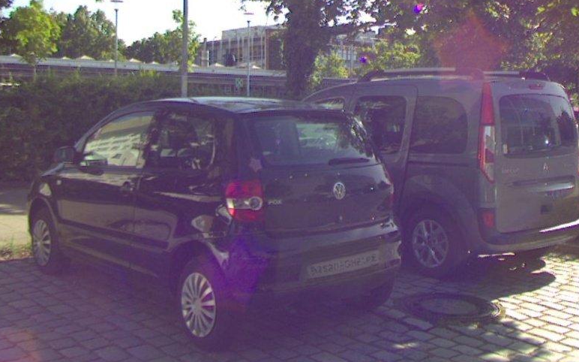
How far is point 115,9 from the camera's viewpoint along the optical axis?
108 ft

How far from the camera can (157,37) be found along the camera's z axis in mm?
34869

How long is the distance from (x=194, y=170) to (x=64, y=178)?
74.9 inches

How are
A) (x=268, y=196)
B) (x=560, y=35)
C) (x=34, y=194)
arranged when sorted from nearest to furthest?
(x=268, y=196), (x=34, y=194), (x=560, y=35)

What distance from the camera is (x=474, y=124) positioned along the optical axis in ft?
20.8

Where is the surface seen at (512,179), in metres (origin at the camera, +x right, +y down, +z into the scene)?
(1.91, -0.01, 6.38)

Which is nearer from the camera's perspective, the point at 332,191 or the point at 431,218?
the point at 332,191

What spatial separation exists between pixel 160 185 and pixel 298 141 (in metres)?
1.44

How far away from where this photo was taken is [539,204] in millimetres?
6609

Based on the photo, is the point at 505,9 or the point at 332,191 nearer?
the point at 332,191

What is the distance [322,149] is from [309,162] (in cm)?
61

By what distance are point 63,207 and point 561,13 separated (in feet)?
20.8

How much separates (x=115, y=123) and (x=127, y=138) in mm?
307

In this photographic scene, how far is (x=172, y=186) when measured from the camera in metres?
5.05

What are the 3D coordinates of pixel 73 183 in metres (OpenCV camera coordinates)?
(-1.77, 0.02, 6.17)

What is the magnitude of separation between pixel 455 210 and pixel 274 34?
11406 mm

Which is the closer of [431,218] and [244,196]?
[244,196]

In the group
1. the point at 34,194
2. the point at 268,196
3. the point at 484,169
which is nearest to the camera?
the point at 268,196

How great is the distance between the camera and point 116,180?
566cm

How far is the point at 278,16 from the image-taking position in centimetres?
1715

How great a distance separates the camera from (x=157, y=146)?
5383mm

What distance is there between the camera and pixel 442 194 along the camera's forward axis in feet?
21.7

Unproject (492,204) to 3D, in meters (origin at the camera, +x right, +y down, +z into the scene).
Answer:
(1.72, 0.19, 6.33)
